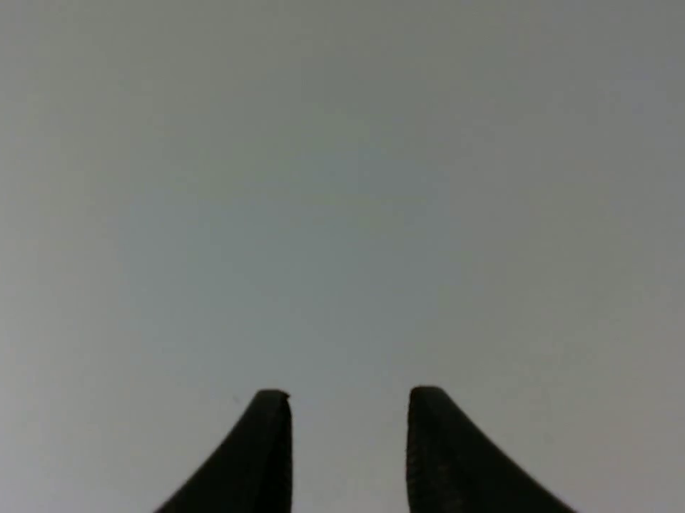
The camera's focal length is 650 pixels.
Give me the depth of point (250, 343). Round it.
About 40 centimeters from the camera.
Can you tell how far point (334, 50) is from the camera? Round it.
Its depth is about 38 centimeters.
How far away from the viewer does point (411, 108) sit? Round it.
Estimated at 39 centimeters.
i need the depth for point (647, 245)
Round it.
About 41 centimeters from the camera.
Depth to point (217, 348), please. Round it.
The camera is 40 centimeters from point (217, 348).
What's the distance to point (422, 183) from the camera position? Round it.
Somewhere near 39 centimeters.
please estimate depth for point (194, 65)
Round it.
38 centimeters or so.
